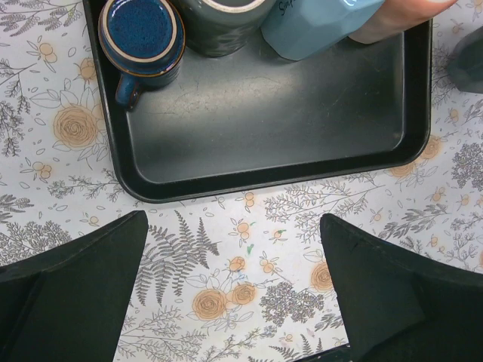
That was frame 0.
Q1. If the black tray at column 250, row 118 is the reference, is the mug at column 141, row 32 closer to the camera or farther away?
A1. closer

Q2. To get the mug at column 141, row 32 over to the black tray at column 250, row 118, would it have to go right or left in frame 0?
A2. right

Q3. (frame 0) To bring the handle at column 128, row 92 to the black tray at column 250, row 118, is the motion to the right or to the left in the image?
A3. right

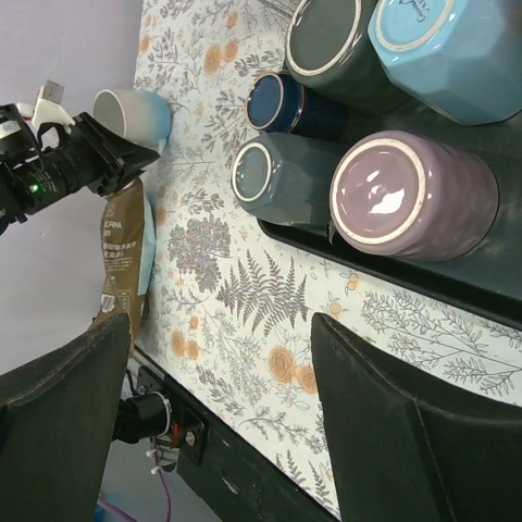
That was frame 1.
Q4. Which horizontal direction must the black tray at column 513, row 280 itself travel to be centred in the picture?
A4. left

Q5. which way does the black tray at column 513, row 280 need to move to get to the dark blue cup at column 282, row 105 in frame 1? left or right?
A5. left

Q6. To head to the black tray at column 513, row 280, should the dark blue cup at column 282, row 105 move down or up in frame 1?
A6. down

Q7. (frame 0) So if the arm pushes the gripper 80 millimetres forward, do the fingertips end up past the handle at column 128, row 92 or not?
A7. no

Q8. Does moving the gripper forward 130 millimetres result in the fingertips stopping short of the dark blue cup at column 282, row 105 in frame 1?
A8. yes

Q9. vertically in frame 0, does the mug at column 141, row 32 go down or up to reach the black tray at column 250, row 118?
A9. down

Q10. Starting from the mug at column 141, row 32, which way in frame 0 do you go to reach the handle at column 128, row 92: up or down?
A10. down

